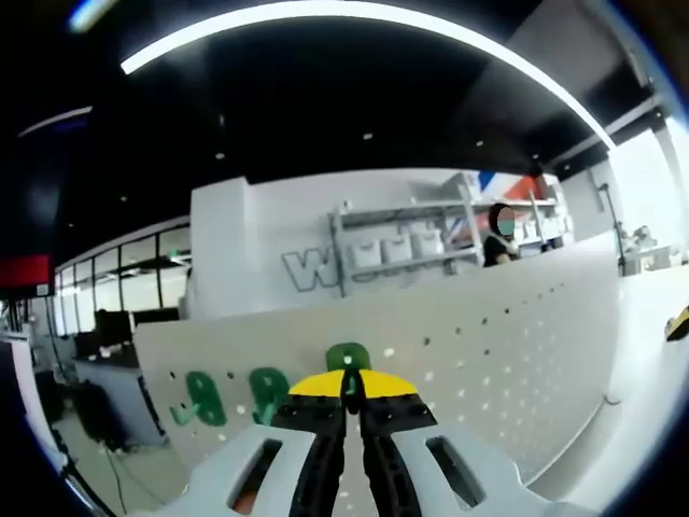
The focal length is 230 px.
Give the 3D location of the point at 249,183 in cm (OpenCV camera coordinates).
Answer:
(-122.0, -98.3, 252.8)

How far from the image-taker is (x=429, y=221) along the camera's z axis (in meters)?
2.852

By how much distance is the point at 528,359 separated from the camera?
0.147 metres

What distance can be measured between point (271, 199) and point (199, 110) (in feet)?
4.665

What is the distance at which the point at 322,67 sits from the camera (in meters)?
1.321

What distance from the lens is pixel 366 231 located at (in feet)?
8.826

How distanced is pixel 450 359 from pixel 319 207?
266.1 cm

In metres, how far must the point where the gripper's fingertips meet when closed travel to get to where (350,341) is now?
0.009

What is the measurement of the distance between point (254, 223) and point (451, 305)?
2715 millimetres

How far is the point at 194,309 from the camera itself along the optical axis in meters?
1.969

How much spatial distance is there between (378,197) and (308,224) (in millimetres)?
930

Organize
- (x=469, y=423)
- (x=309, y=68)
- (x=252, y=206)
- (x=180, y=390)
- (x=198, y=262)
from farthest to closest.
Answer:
(x=252, y=206) → (x=198, y=262) → (x=309, y=68) → (x=469, y=423) → (x=180, y=390)

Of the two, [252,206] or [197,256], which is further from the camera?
[252,206]

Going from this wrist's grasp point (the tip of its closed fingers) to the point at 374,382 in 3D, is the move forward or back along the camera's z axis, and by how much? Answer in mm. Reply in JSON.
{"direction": "back", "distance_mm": 36}

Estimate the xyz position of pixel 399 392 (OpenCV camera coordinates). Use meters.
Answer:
(0.020, 0.050, 0.077)

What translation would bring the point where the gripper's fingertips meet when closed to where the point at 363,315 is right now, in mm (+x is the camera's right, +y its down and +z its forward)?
(12, -19, 10)

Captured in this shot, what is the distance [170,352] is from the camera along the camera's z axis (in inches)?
4.52

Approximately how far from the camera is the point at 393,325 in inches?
5.36

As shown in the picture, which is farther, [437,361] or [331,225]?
[331,225]

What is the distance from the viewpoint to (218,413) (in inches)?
4.48

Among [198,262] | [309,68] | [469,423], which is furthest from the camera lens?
[198,262]

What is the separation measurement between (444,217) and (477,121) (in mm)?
1384

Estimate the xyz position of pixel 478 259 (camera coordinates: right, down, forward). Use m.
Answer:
(1.442, -0.047, 2.241)

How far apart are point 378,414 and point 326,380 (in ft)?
0.130

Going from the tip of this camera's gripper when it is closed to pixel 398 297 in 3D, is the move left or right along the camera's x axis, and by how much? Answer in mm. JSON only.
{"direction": "right", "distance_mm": 34}

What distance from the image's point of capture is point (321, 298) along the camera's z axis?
2.558m

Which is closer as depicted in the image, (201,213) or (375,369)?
(375,369)
